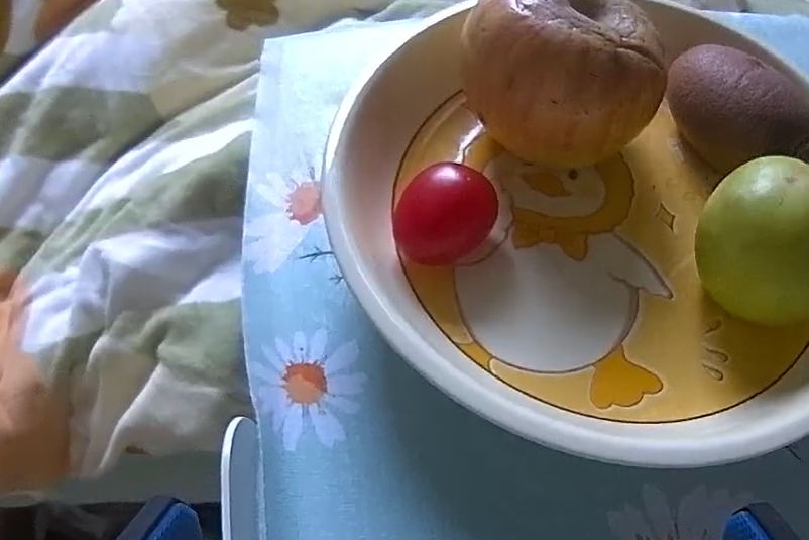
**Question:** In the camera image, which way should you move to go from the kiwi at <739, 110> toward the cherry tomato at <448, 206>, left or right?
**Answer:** Left

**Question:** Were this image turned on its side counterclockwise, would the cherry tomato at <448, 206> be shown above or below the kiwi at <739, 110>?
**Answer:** Below

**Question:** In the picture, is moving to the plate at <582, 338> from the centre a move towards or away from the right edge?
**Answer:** Towards

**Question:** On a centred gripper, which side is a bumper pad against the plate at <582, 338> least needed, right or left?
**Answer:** Left

